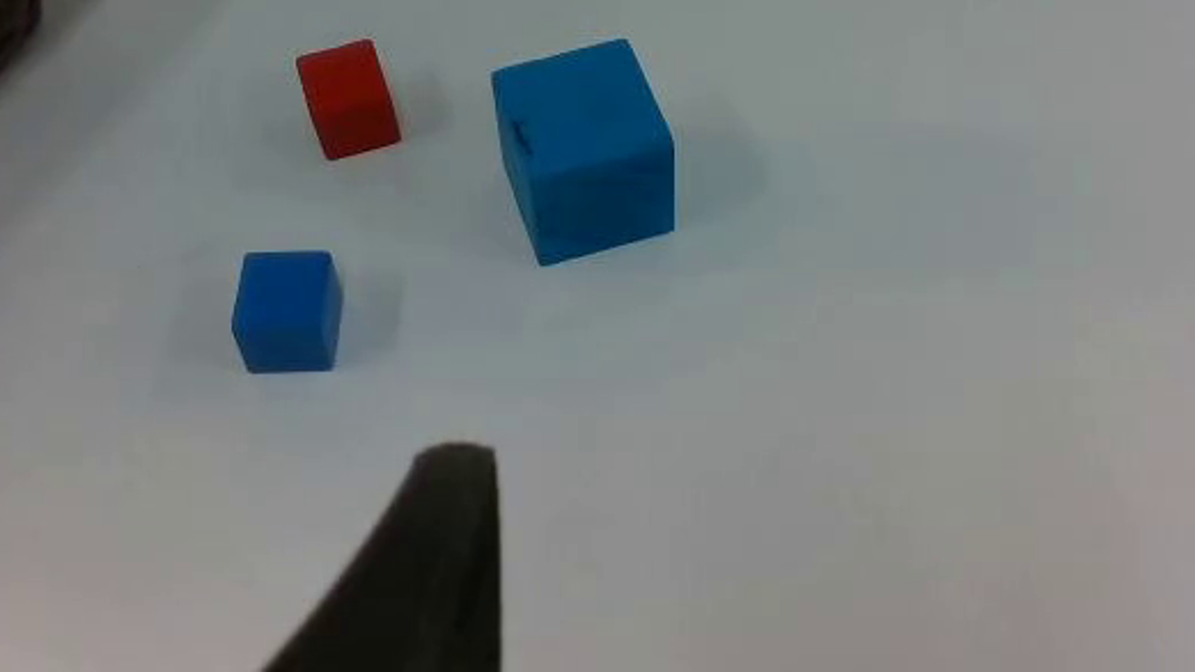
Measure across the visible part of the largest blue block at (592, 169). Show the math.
Actual size ≈ 6.8 cm
Edge pixels: (564, 54), (612, 247)
Size in pixels = √((612 - 564)² + (247 - 54)²) = 199 px
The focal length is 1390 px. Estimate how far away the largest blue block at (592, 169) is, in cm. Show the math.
Depth = focal length × actual size / size in pixels = 1390 × 6.8 / 199 = 47.5 cm
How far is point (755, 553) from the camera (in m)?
0.402
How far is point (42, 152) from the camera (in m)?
0.523
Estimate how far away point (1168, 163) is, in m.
0.483
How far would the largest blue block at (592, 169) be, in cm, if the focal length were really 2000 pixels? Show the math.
Depth = focal length × actual size / size in pixels = 2000 × 6.8 / 199 = 68.3 cm
